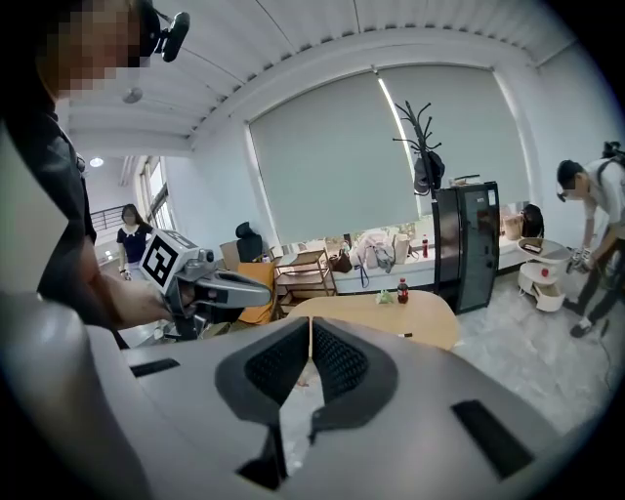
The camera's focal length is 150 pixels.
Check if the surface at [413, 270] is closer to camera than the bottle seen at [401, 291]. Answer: no
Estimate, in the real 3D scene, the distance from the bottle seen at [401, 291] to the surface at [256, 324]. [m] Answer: 1.1m
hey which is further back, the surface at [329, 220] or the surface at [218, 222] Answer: the surface at [218, 222]
